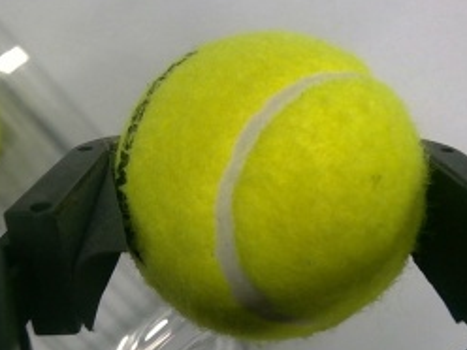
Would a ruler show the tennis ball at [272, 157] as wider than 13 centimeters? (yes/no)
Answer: no
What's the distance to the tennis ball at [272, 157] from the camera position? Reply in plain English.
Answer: In camera coordinates, the tennis ball at [272, 157] has a depth of 75 millimeters.
